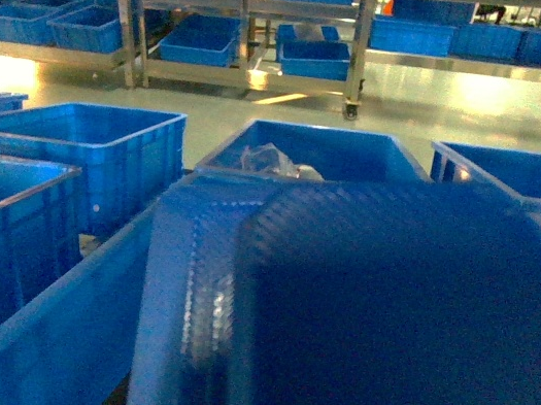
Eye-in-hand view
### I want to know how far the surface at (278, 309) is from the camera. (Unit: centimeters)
9.0 cm

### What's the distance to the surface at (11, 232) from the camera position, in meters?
0.424 m

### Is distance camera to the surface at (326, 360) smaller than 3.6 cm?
no

